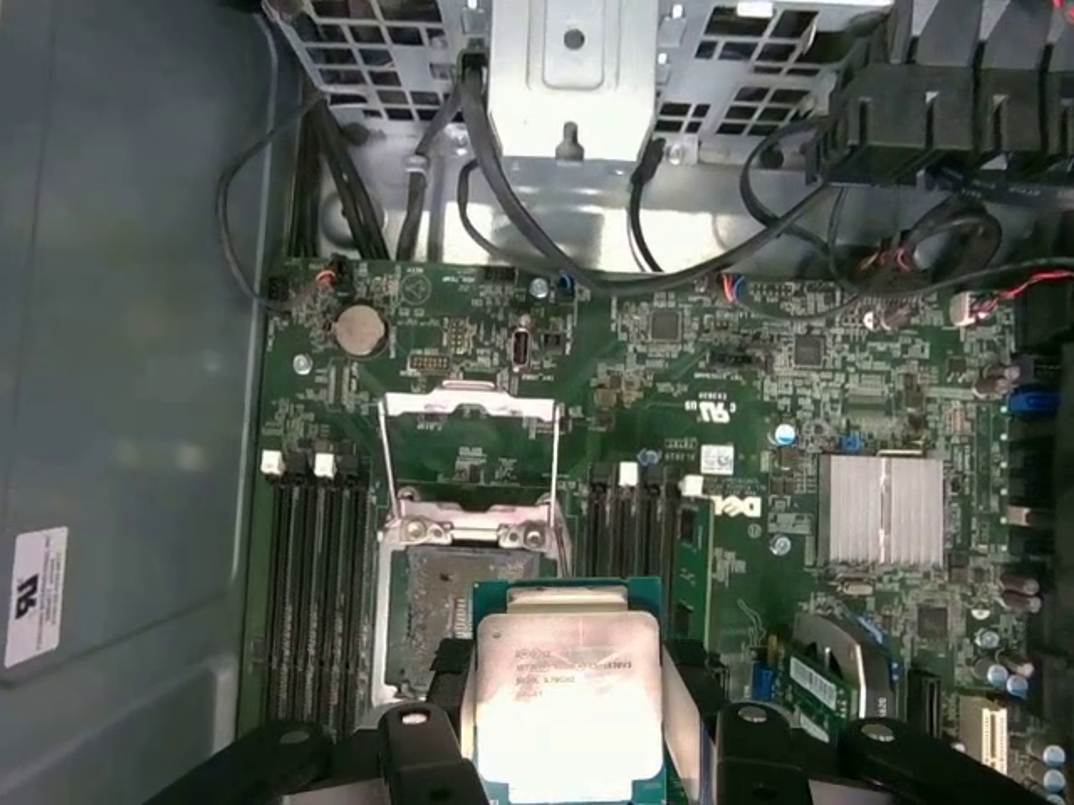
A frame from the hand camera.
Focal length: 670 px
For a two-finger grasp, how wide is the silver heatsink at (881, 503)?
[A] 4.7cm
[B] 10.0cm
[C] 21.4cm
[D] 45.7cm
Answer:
A
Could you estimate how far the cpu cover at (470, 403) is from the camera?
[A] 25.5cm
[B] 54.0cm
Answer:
A
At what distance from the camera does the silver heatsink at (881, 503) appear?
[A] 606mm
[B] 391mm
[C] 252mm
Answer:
C
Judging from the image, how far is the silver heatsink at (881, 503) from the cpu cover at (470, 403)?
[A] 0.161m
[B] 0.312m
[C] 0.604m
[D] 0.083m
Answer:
A
